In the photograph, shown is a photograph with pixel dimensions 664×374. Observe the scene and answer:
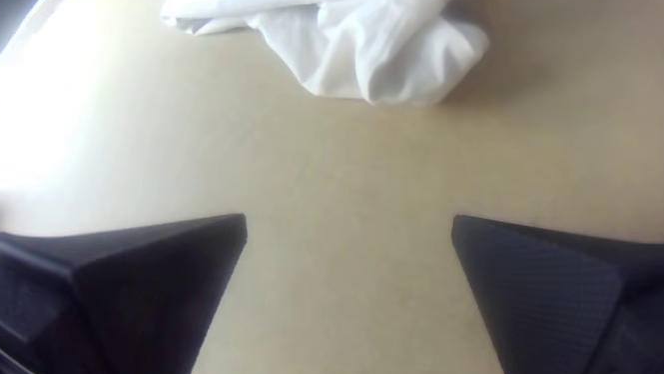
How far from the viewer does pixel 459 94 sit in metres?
0.20

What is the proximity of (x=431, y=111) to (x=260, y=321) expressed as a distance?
0.539 ft

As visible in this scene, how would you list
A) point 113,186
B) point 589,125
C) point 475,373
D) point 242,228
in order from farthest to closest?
point 113,186 → point 589,125 → point 475,373 → point 242,228

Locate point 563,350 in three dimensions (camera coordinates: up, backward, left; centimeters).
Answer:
(-3.7, -5.4, -4.7)

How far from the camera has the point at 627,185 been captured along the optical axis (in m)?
0.15

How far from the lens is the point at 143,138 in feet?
0.85

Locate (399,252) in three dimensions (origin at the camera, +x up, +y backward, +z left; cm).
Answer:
(-3.6, -18.2, -3.6)

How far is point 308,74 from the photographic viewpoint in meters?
0.23

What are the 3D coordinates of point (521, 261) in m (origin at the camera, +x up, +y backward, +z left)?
(-0.019, -0.070, -0.043)

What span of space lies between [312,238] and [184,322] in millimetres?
123

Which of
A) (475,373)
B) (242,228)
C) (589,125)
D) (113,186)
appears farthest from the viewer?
(113,186)

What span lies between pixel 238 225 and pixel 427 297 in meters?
0.11

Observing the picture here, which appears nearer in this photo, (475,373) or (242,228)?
(242,228)

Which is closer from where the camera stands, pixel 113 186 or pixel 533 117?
pixel 533 117

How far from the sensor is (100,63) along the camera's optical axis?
12.77 inches

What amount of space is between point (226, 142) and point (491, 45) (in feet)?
0.66

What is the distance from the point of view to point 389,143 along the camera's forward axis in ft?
0.67

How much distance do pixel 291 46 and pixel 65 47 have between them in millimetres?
434

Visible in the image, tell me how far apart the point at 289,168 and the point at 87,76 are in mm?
315

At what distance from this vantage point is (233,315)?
192 mm

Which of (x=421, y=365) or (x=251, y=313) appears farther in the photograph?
(x=251, y=313)

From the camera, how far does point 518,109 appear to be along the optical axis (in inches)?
7.48

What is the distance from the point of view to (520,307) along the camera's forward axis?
71mm
